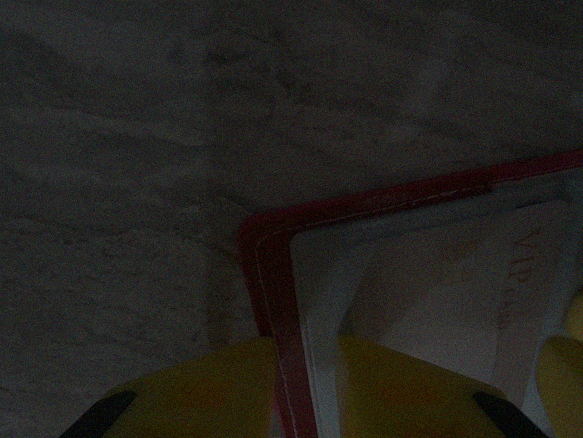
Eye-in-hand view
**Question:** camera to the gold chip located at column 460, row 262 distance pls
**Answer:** 88 millimetres

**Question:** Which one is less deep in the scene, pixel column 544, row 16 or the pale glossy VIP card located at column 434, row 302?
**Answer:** pixel column 544, row 16

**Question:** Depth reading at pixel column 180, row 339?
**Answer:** 90 millimetres

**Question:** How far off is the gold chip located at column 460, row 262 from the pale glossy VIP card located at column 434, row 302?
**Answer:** 12 millimetres

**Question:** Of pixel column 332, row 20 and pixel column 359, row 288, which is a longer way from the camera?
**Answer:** pixel column 359, row 288

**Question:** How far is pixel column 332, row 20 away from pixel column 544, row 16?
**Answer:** 43 millimetres

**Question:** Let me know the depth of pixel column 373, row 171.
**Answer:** 78 millimetres

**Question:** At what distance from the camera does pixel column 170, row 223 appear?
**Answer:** 75 millimetres

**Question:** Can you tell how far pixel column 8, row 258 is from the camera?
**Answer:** 72 millimetres

